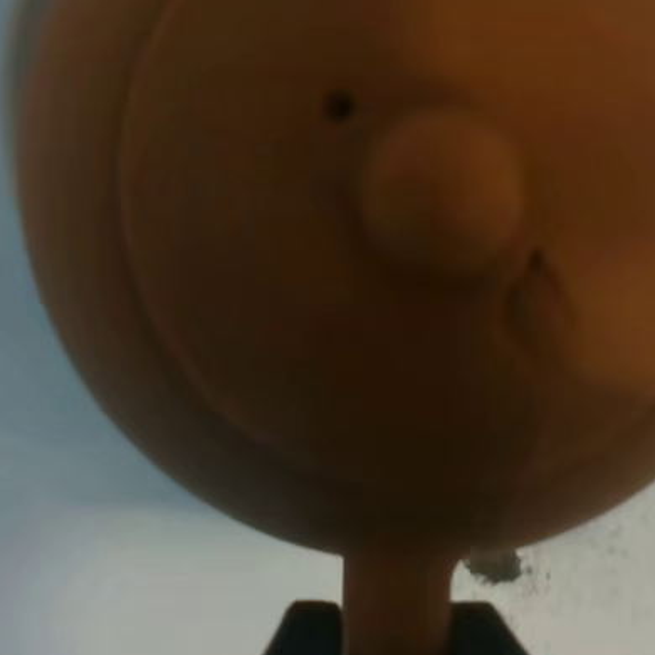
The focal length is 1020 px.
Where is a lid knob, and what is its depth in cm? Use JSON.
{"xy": [445, 190], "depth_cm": 9.4}
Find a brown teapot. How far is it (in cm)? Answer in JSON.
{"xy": [413, 267], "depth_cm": 9.6}
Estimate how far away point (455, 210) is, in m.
0.095
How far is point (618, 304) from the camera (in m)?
0.099
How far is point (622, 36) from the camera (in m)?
0.097
